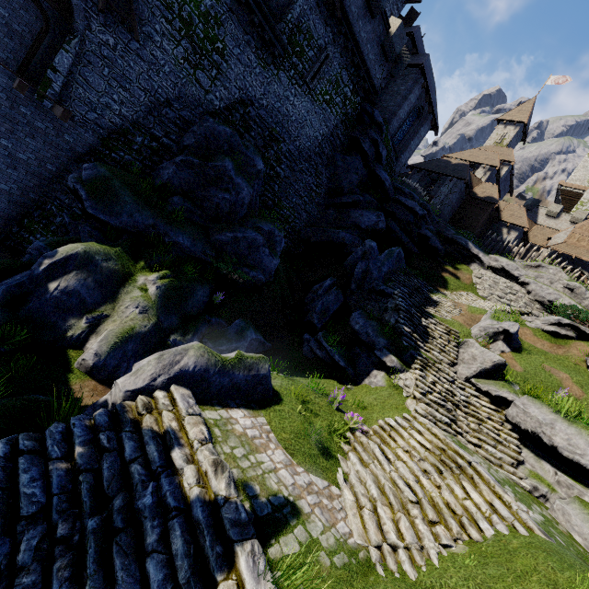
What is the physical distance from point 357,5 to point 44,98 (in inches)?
694

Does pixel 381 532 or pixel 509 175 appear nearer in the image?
pixel 381 532

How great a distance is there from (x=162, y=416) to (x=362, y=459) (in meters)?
5.19

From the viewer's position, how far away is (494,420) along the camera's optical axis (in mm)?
10938

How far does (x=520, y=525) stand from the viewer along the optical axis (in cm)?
592

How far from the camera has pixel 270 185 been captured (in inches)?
766

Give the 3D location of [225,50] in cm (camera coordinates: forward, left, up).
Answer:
(1491, 347, 1237)

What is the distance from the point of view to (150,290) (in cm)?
1033

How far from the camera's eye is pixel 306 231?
75.7 feet

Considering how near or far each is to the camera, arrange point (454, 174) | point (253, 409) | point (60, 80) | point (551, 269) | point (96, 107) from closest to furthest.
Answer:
point (253, 409), point (60, 80), point (96, 107), point (551, 269), point (454, 174)

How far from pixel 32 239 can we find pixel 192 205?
6.93m

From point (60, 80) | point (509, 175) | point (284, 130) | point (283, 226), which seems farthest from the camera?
point (509, 175)

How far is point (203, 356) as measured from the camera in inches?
262

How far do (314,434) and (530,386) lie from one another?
33.8 ft

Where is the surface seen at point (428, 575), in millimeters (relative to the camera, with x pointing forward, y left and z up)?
(4980, -2265, -4755)

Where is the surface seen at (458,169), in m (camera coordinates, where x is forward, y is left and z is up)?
(32.12, -17.92, 13.60)

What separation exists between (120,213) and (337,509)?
11.6m

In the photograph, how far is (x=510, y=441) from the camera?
1021 centimetres

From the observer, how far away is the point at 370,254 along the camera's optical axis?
20094 mm

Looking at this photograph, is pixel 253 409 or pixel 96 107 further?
pixel 96 107

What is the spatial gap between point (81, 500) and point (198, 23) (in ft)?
60.1

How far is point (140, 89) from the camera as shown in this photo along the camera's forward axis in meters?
13.6

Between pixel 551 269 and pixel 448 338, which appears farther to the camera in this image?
pixel 551 269
